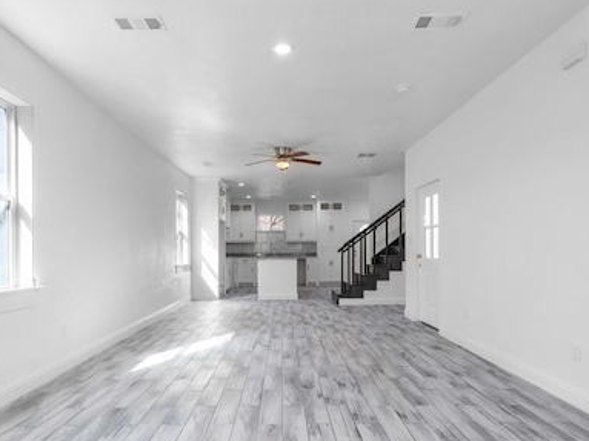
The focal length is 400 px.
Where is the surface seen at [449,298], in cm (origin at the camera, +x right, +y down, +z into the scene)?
(191, 98, 497)

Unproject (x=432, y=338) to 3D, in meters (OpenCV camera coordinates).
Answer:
(1.73, 1.50, 5.00)

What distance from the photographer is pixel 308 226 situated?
13.5 meters

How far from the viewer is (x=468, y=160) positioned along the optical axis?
461cm

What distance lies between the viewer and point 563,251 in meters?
3.01

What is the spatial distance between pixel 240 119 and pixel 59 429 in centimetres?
374

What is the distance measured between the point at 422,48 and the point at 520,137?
1.17 meters

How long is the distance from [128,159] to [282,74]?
8.92 feet

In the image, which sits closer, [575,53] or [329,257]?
[575,53]

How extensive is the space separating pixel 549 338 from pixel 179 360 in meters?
3.32

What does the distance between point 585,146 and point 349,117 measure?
270 cm

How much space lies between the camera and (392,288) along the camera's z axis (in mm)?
8411

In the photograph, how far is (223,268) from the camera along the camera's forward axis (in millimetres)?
10272

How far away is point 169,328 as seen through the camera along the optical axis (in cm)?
579

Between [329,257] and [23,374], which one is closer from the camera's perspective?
[23,374]

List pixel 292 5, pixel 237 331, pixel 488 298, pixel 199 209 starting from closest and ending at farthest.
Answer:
pixel 292 5 → pixel 488 298 → pixel 237 331 → pixel 199 209

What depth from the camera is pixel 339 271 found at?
13.3 m

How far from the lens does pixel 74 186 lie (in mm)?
3997

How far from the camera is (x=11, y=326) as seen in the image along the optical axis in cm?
294

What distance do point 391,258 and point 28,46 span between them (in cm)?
695

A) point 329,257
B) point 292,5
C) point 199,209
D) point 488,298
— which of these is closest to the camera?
point 292,5

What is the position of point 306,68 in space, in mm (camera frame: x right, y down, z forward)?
(102, -1331, 3678)

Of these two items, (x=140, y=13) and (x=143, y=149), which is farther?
(x=143, y=149)
